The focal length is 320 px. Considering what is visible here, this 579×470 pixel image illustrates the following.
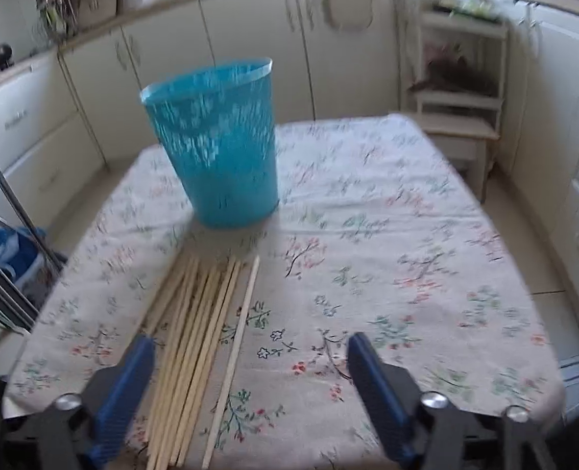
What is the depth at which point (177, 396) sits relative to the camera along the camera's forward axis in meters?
0.197

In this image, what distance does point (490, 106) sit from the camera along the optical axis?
908mm

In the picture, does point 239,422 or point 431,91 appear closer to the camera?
point 239,422

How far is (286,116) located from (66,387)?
1.296m

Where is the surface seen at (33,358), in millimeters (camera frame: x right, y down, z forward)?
(-249, 119, 215)

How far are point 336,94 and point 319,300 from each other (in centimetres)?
116.1

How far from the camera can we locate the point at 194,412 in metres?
0.187

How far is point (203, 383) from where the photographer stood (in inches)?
8.10

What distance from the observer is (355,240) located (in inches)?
12.13

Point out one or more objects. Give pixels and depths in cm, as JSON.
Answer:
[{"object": "small white step shelf", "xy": [457, 112], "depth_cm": 97.6}]

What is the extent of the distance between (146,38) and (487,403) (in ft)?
4.900

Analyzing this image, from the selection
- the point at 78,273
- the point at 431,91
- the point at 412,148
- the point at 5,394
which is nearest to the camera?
the point at 5,394

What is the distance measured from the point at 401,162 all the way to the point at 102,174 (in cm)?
160.0

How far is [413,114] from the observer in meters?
0.979

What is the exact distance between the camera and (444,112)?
0.984m

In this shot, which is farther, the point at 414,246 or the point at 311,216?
the point at 311,216

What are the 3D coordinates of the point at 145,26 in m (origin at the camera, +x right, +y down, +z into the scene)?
(-0.566, -0.900, 1.010)

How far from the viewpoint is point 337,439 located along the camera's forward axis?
0.166 metres
